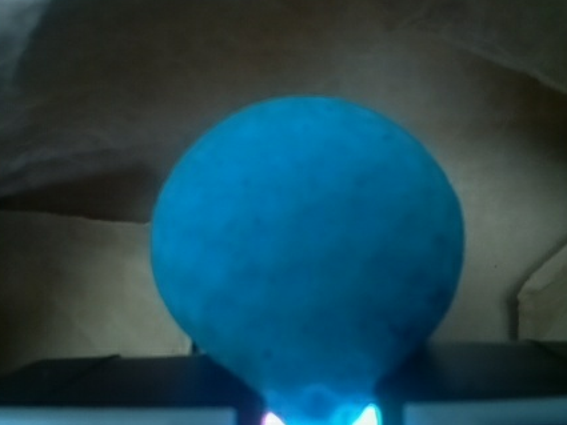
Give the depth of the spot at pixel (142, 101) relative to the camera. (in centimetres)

approx. 13.1 cm

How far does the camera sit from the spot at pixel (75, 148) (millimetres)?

approx. 146 mm

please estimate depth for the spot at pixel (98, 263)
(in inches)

approx. 6.0 in

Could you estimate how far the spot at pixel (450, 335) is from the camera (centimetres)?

approx. 13.4 cm

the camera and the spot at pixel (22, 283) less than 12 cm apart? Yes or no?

no

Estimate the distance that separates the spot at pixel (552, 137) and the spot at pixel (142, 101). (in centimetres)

approx. 12.4 cm

